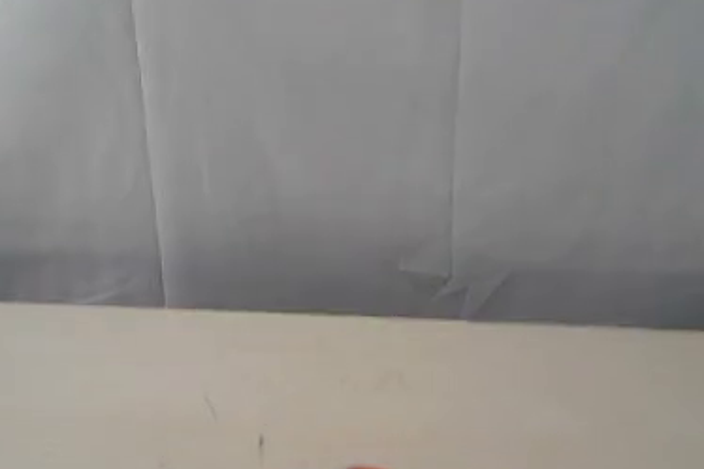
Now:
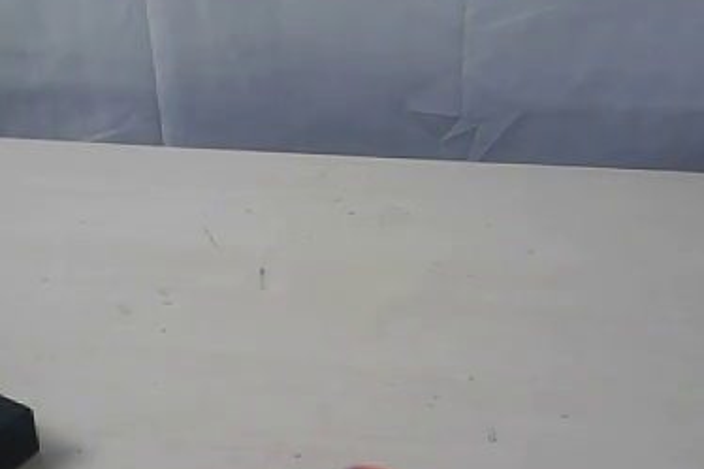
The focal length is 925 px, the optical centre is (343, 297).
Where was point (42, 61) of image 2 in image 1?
[50, 228]
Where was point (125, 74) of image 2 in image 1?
[129, 240]
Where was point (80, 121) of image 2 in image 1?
[84, 283]
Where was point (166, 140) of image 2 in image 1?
[167, 303]
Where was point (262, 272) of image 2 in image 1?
[262, 442]
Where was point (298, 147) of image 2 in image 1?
[295, 307]
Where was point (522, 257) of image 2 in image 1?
[515, 423]
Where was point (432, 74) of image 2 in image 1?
[423, 238]
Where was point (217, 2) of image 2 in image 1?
[219, 175]
